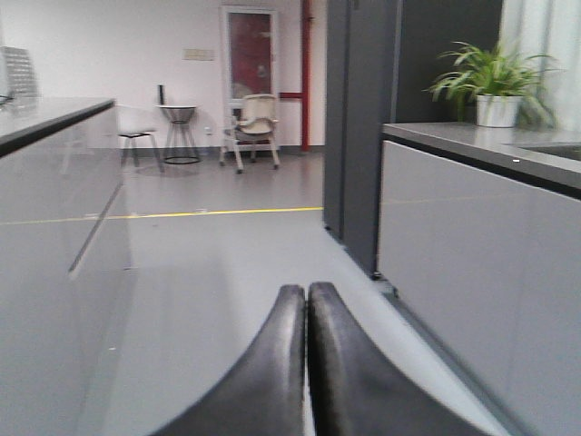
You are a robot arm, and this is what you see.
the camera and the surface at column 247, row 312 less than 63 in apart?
No
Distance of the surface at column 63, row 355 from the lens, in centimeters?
117.9 cm
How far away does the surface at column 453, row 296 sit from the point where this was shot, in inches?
64.9 in
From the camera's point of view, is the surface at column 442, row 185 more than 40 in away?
Yes
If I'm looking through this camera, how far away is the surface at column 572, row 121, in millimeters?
1892 mm
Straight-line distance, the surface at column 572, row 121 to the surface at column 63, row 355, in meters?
2.058 m
